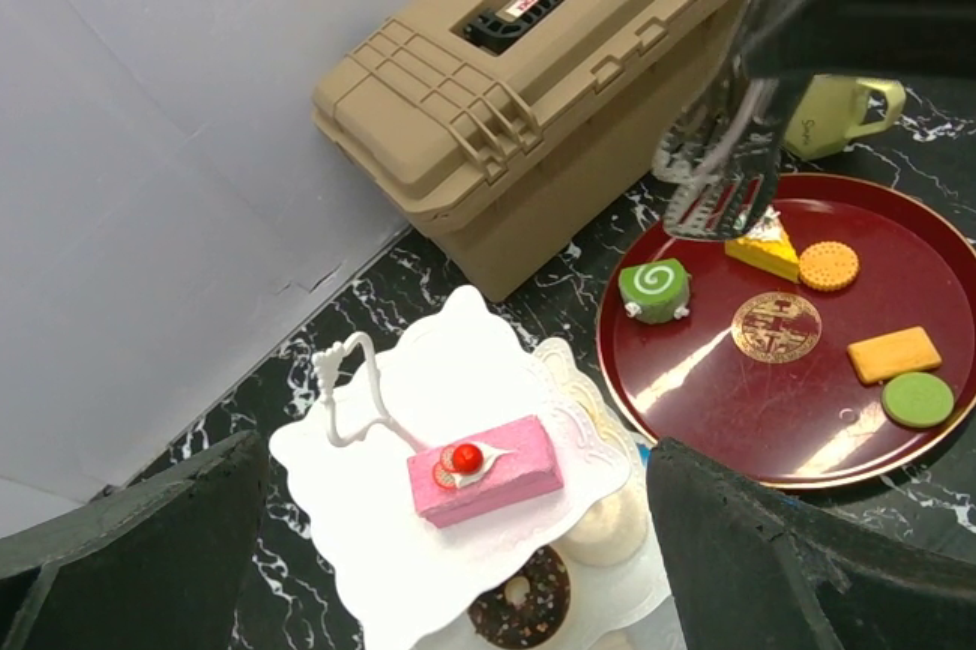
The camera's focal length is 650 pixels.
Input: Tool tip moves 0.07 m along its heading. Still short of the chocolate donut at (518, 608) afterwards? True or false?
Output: false
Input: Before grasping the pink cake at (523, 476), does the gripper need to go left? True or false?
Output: false
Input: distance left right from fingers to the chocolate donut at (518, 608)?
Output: 3.3 cm to the right
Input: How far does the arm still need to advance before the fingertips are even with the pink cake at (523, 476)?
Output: approximately 6.3 cm
